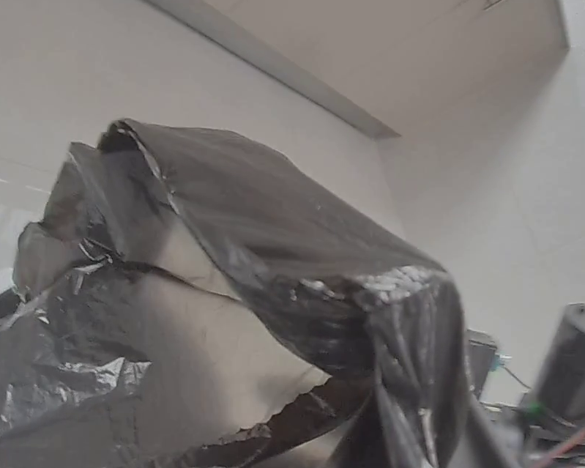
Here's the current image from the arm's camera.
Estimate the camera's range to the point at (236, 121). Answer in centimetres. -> 84.6 centimetres
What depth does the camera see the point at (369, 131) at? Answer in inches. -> 52.6 inches
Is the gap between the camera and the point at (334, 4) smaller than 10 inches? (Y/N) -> N
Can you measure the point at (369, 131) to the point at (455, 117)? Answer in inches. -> 12.6 inches
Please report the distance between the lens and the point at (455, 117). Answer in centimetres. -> 116.8 centimetres
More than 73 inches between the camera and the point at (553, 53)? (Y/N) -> N
